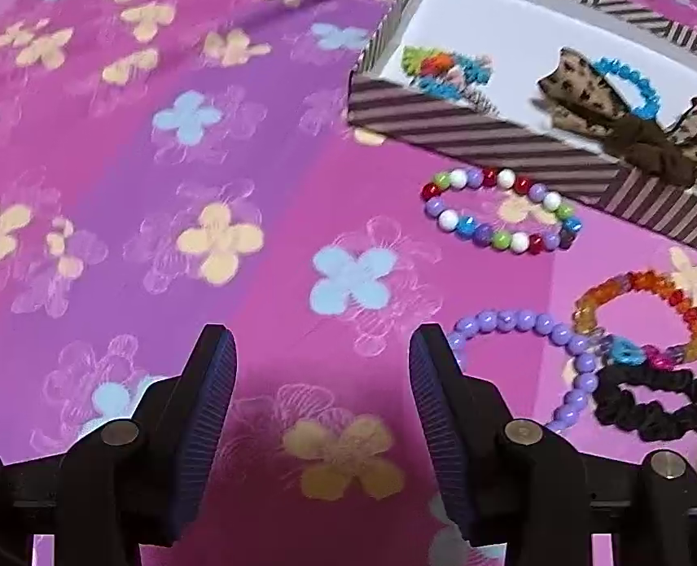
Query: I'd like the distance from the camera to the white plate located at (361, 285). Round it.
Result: Not in view.
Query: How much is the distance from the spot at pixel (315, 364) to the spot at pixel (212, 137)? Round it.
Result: Approx. 14cm.
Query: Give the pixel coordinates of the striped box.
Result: (496, 143)
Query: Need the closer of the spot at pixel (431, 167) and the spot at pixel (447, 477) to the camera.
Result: The spot at pixel (447, 477).
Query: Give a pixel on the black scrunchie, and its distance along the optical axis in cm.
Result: (667, 400), 20cm
